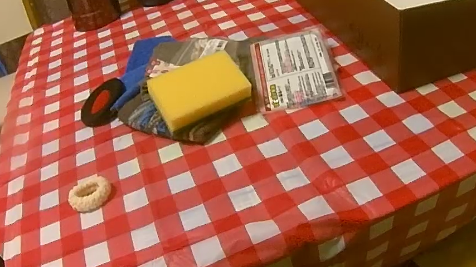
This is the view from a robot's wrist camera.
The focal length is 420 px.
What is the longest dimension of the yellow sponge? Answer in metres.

0.110

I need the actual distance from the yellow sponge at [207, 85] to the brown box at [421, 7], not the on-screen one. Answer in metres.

0.265

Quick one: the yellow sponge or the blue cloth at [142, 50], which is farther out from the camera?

blue cloth

